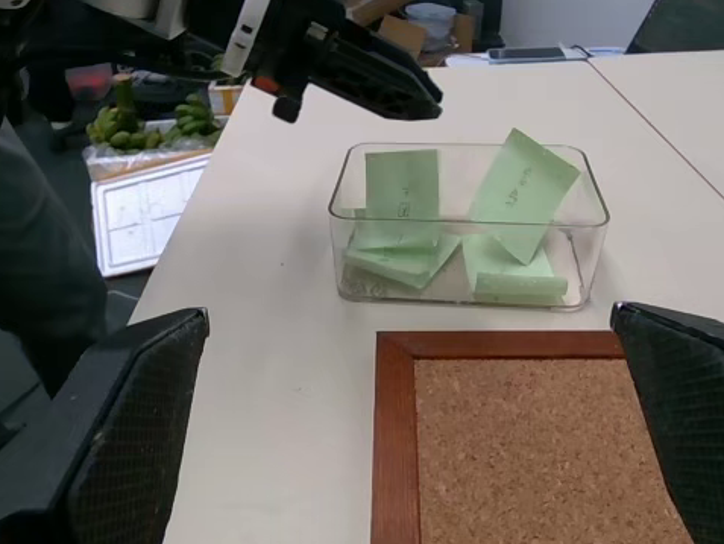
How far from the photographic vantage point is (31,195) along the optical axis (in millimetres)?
750

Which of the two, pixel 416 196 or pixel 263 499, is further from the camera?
pixel 416 196

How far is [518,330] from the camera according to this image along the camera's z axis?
0.308 m

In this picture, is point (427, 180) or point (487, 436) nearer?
point (487, 436)

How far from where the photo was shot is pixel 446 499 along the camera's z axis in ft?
0.747

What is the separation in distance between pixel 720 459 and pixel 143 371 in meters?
0.073

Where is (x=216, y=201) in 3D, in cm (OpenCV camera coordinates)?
(-10.8, -5.2, 43.9)

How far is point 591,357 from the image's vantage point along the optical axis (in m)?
0.284

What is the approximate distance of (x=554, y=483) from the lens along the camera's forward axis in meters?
0.230

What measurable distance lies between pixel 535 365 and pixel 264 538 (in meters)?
0.144

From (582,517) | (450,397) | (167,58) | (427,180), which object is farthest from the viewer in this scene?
(427,180)

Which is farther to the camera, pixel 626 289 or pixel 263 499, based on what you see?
pixel 626 289

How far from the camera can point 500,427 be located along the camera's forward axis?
0.253 metres

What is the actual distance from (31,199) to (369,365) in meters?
0.641

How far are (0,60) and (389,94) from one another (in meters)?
0.193

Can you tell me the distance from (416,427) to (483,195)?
170 millimetres

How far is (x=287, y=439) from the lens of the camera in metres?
0.258

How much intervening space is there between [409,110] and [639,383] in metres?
0.266

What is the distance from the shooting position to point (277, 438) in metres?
0.260

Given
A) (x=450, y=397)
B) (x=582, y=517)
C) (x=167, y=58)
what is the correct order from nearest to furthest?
(x=582, y=517) → (x=450, y=397) → (x=167, y=58)

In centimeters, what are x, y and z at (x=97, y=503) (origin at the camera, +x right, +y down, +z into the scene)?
(-2.7, 2.4, 6.0)

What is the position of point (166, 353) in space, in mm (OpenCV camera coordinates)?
(-27, 11, 81)

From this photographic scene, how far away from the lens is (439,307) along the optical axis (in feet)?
1.084
